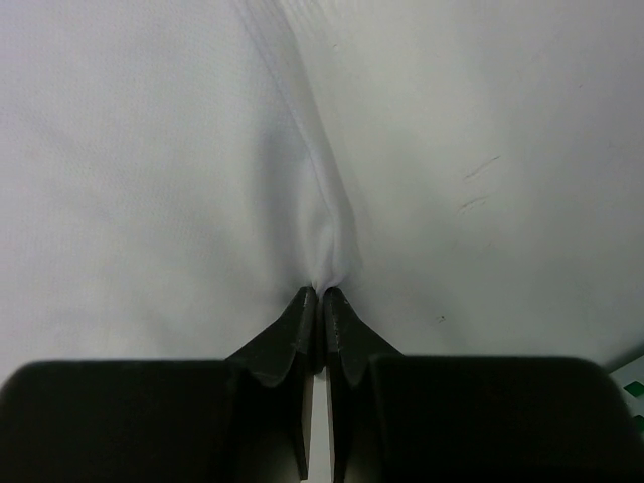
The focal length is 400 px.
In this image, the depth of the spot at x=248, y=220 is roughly 5.5 inches.
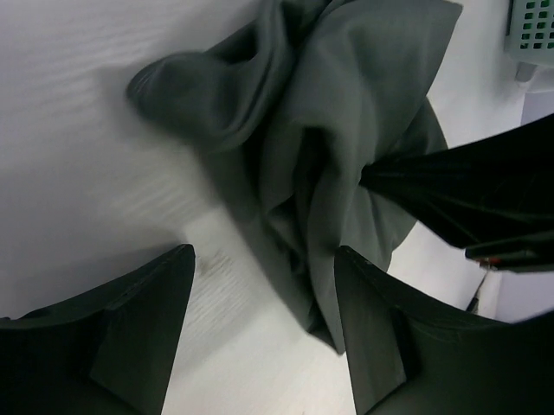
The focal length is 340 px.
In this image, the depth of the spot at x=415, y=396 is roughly 2.6 inches.
